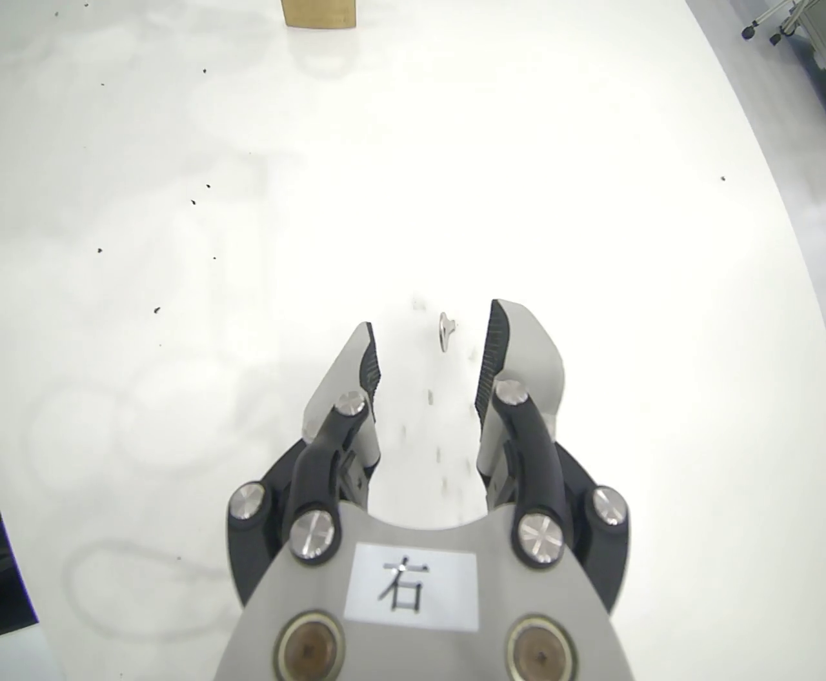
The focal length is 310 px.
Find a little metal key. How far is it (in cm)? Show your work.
Pixel: (445, 328)
Edges: (447, 315), (447, 351)
Apparent size = 351 - 315 = 36 px
Physical size ≈ 2.0 cm
Depth = focal length × physical size / apparent size = 310 × 2.0 / 36 = 17.2 cm
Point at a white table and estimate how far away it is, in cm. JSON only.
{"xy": [581, 192], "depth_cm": 19.5}
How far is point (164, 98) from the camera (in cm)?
16.7
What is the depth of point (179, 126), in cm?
16.6
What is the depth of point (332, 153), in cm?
17.6
